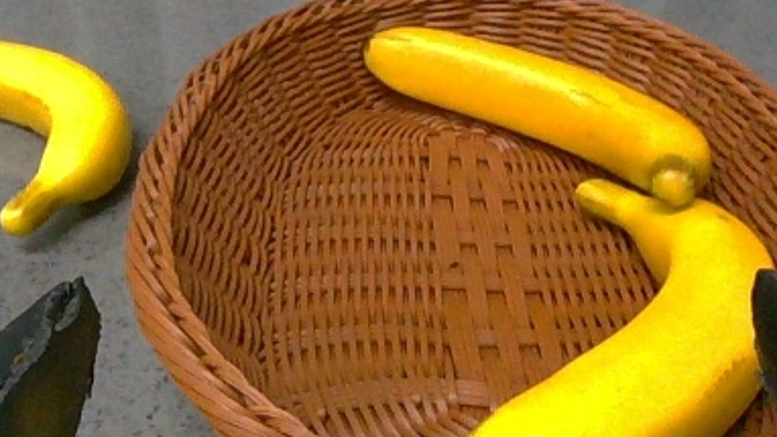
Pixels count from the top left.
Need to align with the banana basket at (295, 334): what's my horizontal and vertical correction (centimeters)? Left by 2.2 cm, down by 14.5 cm
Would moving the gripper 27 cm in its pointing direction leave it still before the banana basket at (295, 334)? No
